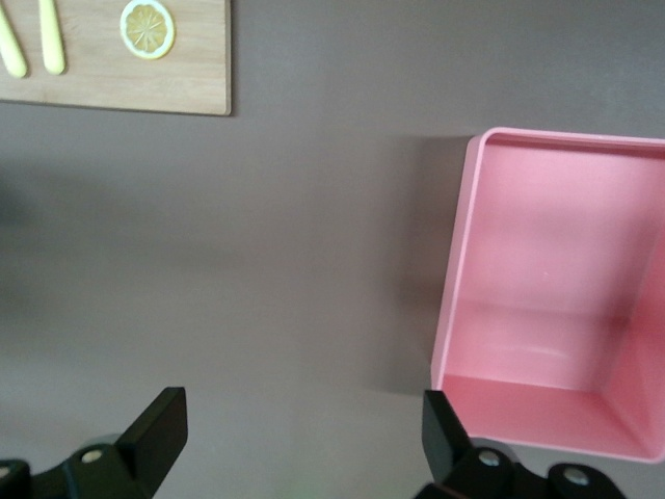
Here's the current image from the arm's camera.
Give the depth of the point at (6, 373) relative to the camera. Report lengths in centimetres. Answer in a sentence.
Relative to the camera, the point at (6, 373) sits at a depth of 61.5 centimeters.

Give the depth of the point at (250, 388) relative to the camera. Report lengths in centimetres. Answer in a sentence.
Relative to the camera, the point at (250, 388) sits at a depth of 56.8 centimeters.

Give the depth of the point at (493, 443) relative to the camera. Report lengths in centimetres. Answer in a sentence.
Relative to the camera, the point at (493, 443) sits at a depth of 54.9 centimeters.

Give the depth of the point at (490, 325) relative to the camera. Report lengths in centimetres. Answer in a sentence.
Relative to the camera, the point at (490, 325) sits at a depth of 49.7 centimeters.

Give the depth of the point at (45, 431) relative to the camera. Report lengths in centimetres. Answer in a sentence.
Relative to the camera, the point at (45, 431) sits at a depth of 64.3 centimeters.

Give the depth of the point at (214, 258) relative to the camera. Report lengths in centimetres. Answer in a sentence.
Relative to the camera, the point at (214, 258) sits at a depth of 51.4 centimeters.

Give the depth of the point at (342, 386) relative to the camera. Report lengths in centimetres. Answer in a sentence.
The distance between the camera and the point at (342, 386) comes out to 55.0 centimeters.

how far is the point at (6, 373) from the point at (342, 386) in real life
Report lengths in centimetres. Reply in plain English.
Straight-line distance, the point at (342, 386) to the point at (6, 373): 52.1 centimeters.

